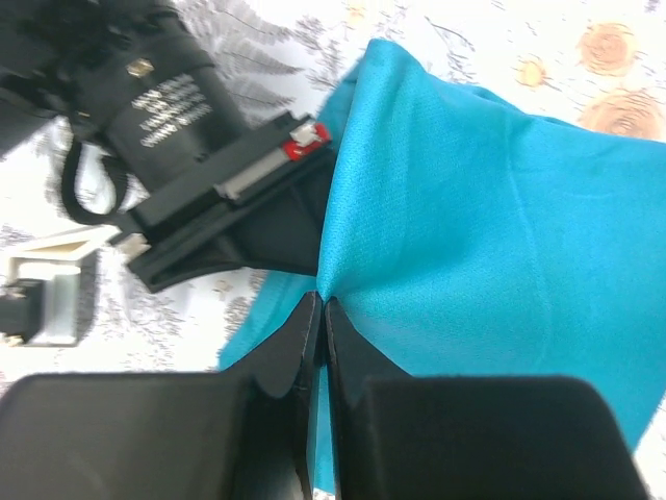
Depth reading at the spot at 421,229? Answer in a sentence. The distance between the lens and the spot at 421,229 is 6.2 inches.
Depth reading at the spot at 229,65? Answer in a sentence. The distance between the lens and the spot at 229,65 is 9.7 inches.
Depth reading at the spot at 272,81? Answer in a sentence. The distance between the lens and the spot at 272,81 is 9.5 inches.
Depth reading at the spot at 352,218? Answer in a sentence. The distance between the lens and the spot at 352,218 is 5.6 inches.
Depth reading at the spot at 573,265? Answer in a sentence. The distance between the lens and the spot at 573,265 is 6.9 inches.
Depth reading at the spot at 78,365? Answer in a sentence. The distance between the lens and the spot at 78,365 is 10.7 inches.
Please estimate how far the spot at 573,265 lies from the spot at 421,229. Answer in a sentence. The spot at 573,265 and the spot at 421,229 sit about 2.9 inches from each other.
